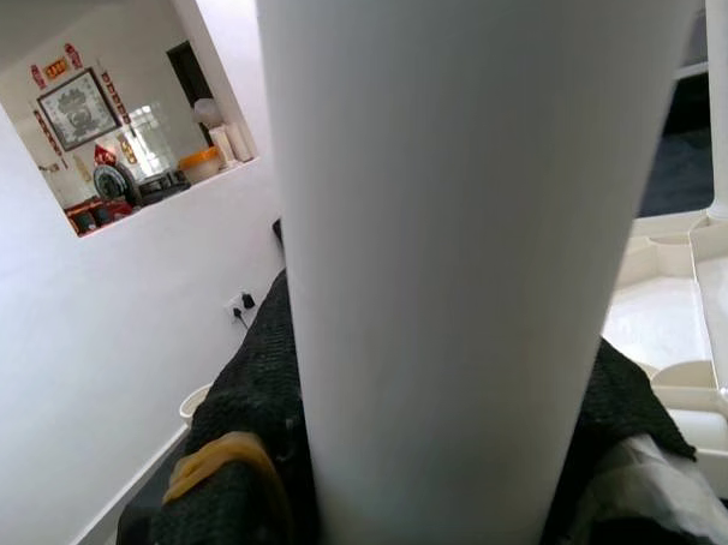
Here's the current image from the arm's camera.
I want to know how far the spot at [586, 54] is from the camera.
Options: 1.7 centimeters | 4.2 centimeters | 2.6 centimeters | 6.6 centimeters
4.2 centimeters
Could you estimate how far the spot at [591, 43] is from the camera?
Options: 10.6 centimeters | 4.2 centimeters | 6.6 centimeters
4.2 centimeters
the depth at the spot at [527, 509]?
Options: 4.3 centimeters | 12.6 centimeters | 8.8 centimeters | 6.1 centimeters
6.1 centimeters
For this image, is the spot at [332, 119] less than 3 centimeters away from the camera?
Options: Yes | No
No
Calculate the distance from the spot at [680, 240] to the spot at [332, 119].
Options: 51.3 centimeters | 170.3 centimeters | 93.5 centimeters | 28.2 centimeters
51.3 centimeters
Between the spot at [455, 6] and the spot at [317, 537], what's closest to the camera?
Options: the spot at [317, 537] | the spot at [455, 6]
the spot at [455, 6]
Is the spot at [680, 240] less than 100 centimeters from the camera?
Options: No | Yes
Yes
